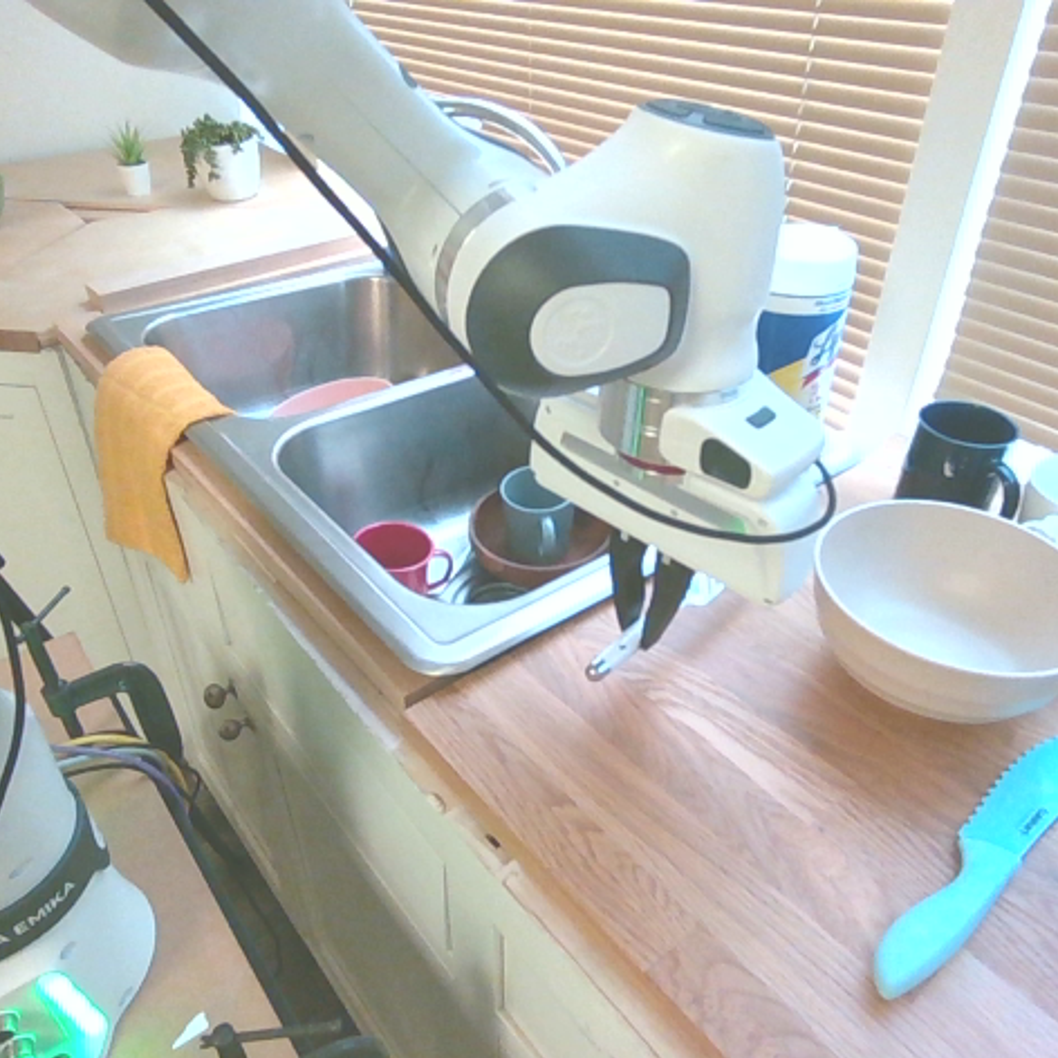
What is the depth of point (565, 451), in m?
0.582
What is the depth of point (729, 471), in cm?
47.1
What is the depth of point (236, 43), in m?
0.333
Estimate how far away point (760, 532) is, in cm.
48.7
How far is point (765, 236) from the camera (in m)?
0.429
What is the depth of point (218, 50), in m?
0.327
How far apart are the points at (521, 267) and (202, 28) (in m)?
0.150
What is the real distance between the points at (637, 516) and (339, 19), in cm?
31.4
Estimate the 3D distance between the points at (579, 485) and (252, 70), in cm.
30.7
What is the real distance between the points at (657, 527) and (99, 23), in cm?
38.0
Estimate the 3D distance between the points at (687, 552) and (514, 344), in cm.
19.8
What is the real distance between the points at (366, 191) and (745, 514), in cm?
26.9
